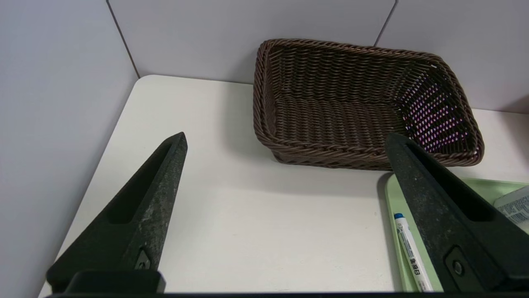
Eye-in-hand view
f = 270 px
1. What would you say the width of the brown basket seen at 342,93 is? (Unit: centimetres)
19.1 centimetres
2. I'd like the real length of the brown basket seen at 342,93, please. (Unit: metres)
0.299 metres
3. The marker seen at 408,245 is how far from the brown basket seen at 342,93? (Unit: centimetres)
26.0 centimetres
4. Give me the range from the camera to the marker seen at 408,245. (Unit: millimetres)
347 millimetres
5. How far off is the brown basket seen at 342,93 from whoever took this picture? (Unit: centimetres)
47.0 centimetres
